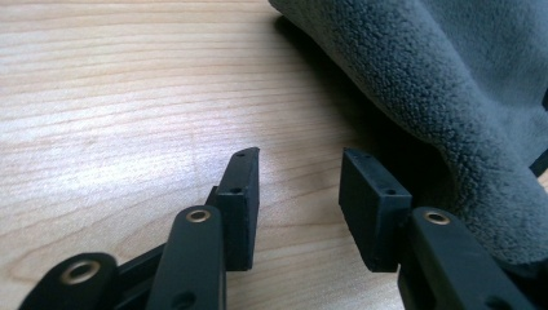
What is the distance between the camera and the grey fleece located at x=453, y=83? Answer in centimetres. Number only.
10.7

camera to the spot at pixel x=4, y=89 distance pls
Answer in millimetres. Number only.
123

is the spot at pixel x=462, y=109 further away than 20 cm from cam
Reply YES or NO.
NO

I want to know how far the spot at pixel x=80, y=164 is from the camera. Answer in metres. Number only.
0.121

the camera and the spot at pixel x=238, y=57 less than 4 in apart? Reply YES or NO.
NO

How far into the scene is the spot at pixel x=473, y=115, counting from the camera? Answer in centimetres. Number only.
10.8

